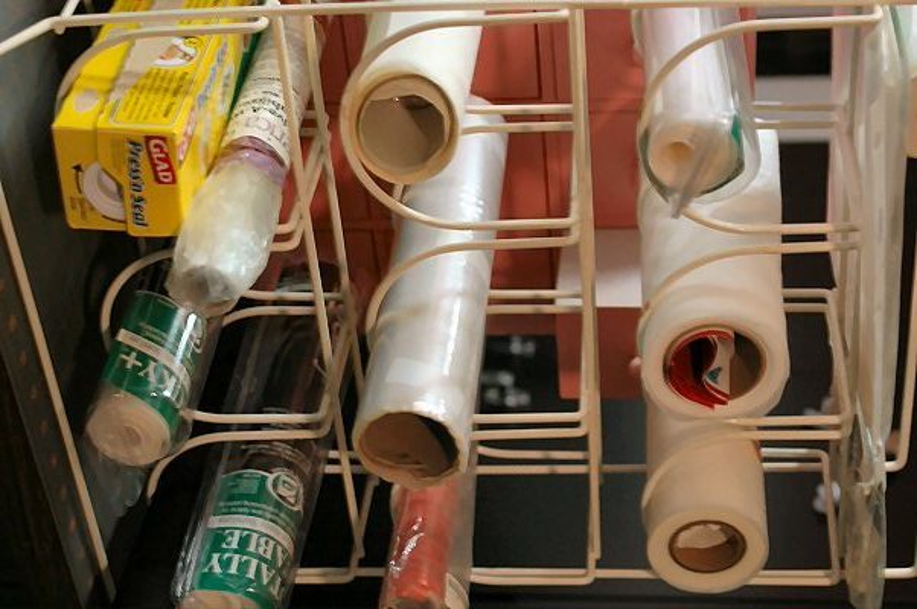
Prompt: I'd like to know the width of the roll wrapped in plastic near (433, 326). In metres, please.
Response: 0.052

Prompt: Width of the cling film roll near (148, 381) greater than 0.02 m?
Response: Yes.

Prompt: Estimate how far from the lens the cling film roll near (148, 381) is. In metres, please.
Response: 1.081

